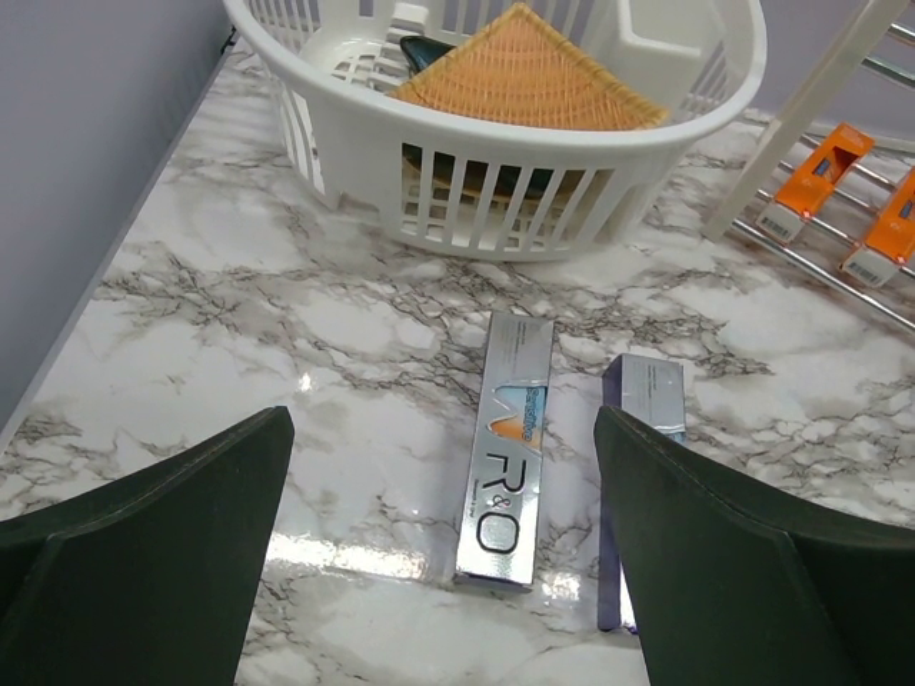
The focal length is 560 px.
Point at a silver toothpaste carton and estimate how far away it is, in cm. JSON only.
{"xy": [496, 543], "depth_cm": 33.4}
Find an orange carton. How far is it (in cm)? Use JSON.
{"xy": [815, 179], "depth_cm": 49.7}
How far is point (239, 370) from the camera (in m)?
0.41
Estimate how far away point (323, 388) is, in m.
0.41
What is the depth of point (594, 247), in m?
0.51
